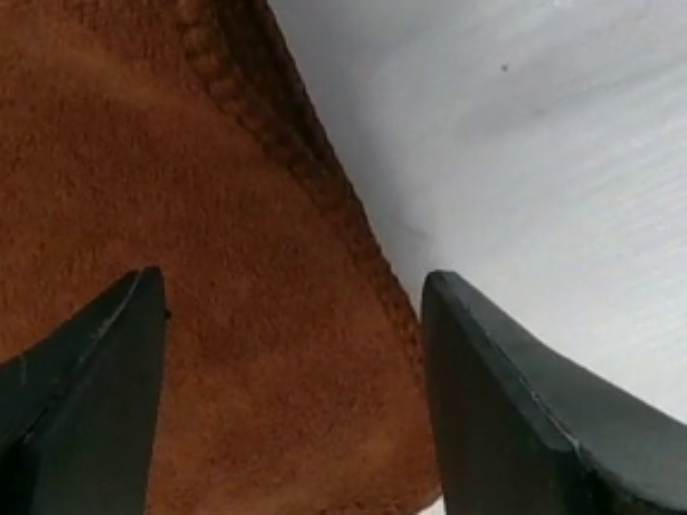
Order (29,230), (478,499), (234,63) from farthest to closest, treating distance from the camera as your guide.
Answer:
(29,230) → (234,63) → (478,499)

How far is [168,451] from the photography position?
8.25 inches

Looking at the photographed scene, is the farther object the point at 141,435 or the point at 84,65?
the point at 84,65

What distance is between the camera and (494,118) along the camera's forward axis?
168 mm

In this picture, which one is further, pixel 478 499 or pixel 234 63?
pixel 234 63

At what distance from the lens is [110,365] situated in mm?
108

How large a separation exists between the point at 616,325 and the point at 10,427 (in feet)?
0.462

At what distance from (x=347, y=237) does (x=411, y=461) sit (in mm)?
60

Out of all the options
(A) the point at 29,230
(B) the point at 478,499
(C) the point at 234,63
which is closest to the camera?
(B) the point at 478,499

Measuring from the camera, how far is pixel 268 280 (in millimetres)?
183

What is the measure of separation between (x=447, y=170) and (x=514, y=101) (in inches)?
0.70

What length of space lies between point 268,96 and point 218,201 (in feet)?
0.089

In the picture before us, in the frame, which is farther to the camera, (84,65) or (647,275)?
(647,275)

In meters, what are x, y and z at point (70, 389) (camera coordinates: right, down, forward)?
(-0.028, 0.013, 0.095)

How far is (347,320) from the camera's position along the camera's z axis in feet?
0.619

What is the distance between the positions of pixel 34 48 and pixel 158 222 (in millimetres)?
41

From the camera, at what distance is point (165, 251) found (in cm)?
17.8

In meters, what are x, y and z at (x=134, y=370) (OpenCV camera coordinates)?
(-0.027, 0.015, 0.124)

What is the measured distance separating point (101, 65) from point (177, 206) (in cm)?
3.3

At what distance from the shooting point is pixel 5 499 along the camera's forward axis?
0.072 m

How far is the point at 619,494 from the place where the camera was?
65 mm

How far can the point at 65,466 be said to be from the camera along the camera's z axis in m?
0.089

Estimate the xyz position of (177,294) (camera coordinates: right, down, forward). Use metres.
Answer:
(-0.033, 0.007, 0.185)
